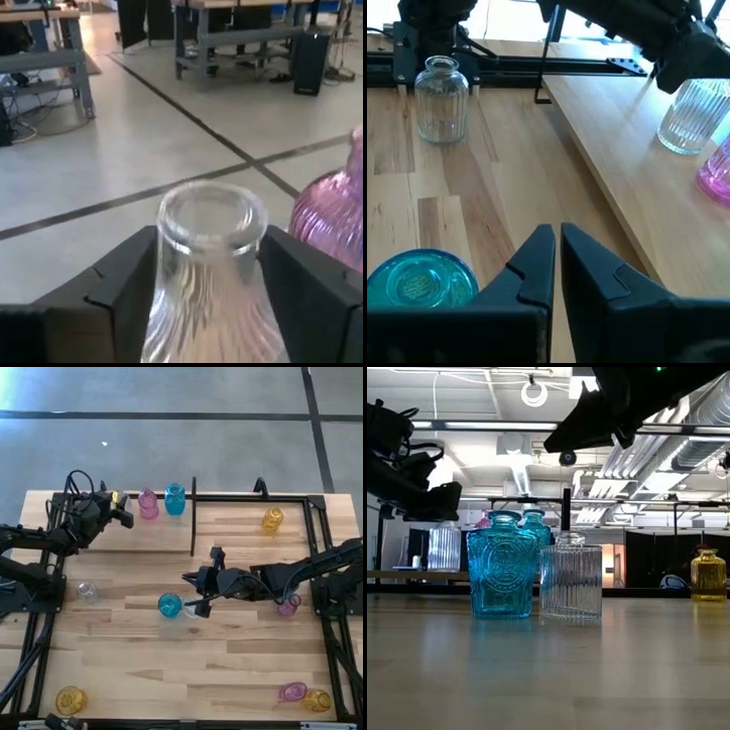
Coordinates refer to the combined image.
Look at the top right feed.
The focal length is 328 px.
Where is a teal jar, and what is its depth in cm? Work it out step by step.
Position in the image: (420, 284)
Edge pixels: (368, 278), (475, 278)
Size in the image = 475 - 368 = 107 px
Physical size ~ 6.4 cm
Distance = focal length * physical size / size in the image = 328 * 6.4 / 107 = 19.6 cm
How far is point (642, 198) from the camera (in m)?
0.343
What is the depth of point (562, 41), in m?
0.671
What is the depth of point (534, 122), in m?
0.484
